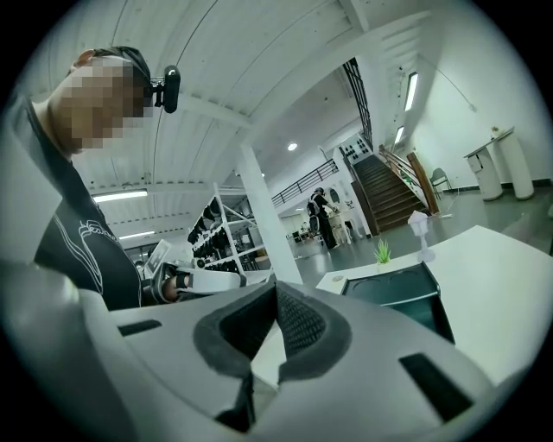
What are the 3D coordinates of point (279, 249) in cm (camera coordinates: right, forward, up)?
(3.8, 165.7, -41.1)

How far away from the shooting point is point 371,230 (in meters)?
2.424

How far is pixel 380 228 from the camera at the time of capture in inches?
94.33

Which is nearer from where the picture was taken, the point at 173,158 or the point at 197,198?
the point at 173,158

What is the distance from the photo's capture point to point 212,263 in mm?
1927

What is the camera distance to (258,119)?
151.7cm

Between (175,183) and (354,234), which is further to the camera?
(354,234)

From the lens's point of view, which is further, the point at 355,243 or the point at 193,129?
the point at 355,243

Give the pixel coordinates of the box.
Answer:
[397, 289]

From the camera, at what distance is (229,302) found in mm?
66

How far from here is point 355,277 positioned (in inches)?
19.27

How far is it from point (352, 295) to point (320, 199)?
2.991 m

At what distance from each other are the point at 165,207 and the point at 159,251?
3.840 metres

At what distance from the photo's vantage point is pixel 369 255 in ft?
5.777

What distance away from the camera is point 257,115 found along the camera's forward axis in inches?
59.79

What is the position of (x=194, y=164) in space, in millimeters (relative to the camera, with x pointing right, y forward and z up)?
(-1510, 2080, 997)

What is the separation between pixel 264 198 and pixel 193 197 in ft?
7.864

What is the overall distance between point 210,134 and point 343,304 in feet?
7.563
